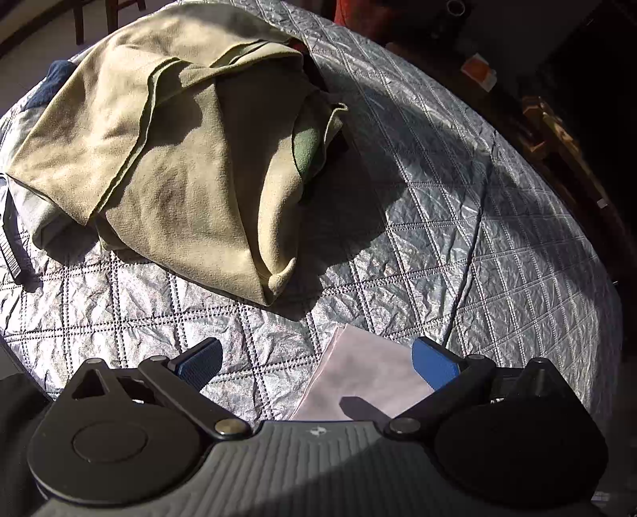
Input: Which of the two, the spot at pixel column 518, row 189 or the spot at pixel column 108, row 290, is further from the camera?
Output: spot at pixel column 518, row 189
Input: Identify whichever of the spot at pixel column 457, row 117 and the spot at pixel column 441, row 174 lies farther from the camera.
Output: spot at pixel column 457, row 117
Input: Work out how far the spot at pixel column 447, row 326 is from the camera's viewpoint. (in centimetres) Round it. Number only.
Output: 26
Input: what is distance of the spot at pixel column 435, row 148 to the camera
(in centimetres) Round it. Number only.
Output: 35
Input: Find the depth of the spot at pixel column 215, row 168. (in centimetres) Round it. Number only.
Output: 20
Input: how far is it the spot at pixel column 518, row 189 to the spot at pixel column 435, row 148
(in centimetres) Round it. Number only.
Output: 19
